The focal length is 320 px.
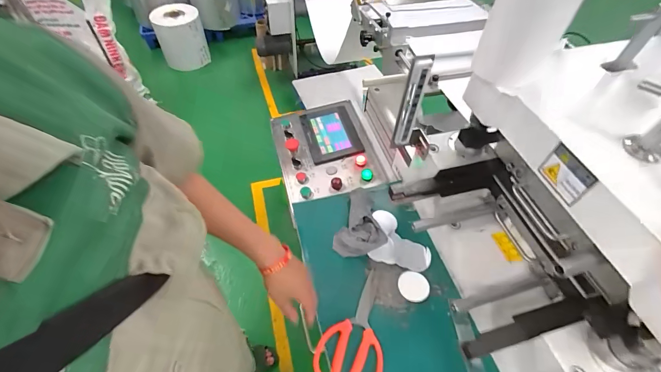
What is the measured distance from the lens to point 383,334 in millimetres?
587

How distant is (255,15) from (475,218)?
2.485 meters

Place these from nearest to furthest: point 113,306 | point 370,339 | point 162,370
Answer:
point 113,306, point 162,370, point 370,339

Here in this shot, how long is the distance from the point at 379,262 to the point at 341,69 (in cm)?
170.7

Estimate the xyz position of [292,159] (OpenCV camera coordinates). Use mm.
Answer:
(-103, -71, 870)

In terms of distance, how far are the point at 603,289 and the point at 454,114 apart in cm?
76.3

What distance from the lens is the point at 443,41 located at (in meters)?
0.841

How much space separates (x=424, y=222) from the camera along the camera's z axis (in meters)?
0.617

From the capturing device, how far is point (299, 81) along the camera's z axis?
6.891 feet

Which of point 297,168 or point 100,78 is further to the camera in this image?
point 297,168

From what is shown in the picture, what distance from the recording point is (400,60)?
32.34 inches

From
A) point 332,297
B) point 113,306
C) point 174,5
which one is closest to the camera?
point 113,306

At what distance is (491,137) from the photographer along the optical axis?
602 millimetres

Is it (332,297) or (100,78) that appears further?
(332,297)

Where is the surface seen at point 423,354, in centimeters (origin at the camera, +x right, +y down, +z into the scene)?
(16.3, 29.5, 56.6)

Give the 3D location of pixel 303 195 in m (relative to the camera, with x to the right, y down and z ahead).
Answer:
(-0.068, 0.023, 0.815)

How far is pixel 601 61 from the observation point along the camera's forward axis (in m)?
0.573

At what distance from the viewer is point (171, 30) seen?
2234 millimetres

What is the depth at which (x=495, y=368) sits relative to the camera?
0.554 metres

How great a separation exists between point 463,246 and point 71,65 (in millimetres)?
653

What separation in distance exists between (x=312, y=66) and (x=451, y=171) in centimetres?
192.2

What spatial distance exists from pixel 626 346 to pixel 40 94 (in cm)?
64.8

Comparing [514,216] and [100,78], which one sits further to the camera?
[514,216]
